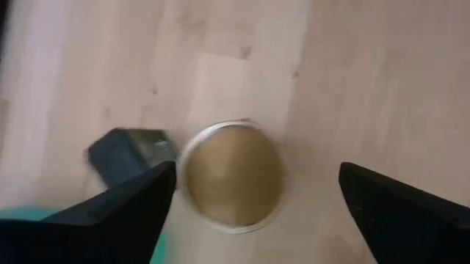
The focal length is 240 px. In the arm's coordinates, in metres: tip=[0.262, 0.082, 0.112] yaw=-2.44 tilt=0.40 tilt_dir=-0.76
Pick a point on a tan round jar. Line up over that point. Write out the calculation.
Tan round jar: at (234, 176)
Where the gripper would land: (257, 172)
Error right in the picture: about -0.012 m
Error up in the picture: about -0.002 m
Picture right, in the arm's axes = (cos(yaw), sin(yaw)) = (cos(-2.44), sin(-2.44)) = (-0.764, -0.645)
Picture up, in the arm's axes = (-sin(yaw), cos(yaw)) = (0.645, -0.764)
Move = error right * picture right + error up * picture up = -0.012 * (-0.764, -0.645) + (-0.002) * (0.645, -0.764) = (0.008, 0.009) m
Goal = tip + move = (0.262, 0.082) + (0.008, 0.009) = (0.270, 0.091) m
Length of the move = sqrt(0.008^2 + 0.009^2) = 0.012 m
Lined up before the move (within 0.02 m)? 0.012 < 0.02, so yes
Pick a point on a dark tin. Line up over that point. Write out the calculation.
Dark tin: at (129, 149)
Where the gripper would land: (257, 172)
Error right in the picture: about -0.081 m
Error up in the picture: about 0.011 m
Picture right, in the arm's axes = (cos(yaw), sin(yaw)) = (cos(-2.44), sin(-2.44)) = (-0.764, -0.645)
Picture up, in the arm's axes = (-sin(yaw), cos(yaw)) = (0.645, -0.764)
Move = error right * picture right + error up * picture up = -0.081 * (-0.764, -0.645) + 0.011 * (0.645, -0.764) = (0.069, 0.044) m
Goal = tip + move = (0.262, 0.082) + (0.069, 0.044) = (0.331, 0.126) m
Length of the move = sqrt(0.069^2 + 0.044^2) = 0.082 m
Lined up before the move (within 0.02 m)? 0.082 >= 0.02, so no
